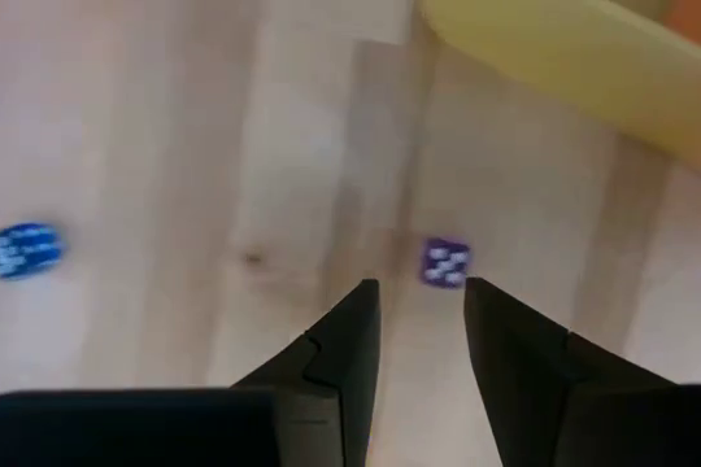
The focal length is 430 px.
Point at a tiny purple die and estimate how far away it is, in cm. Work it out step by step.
Position in the image: (444, 261)
Edge pixels: (439, 287), (449, 240)
Size in pixels = √((449 − 439)² + (287 − 240)²) = 48 px
Physical size ≈ 1.5 cm
Depth = focal length × physical size ÷ size in pixels = 430 × 1.5 ÷ 48 = 13.4 cm
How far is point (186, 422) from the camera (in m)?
0.037
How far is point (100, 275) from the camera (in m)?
0.140
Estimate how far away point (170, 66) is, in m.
0.132
